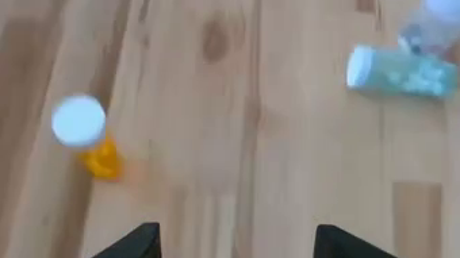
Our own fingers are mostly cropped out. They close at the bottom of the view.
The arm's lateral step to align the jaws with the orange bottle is 7.1 cm left.
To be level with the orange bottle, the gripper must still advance 10.9 cm.
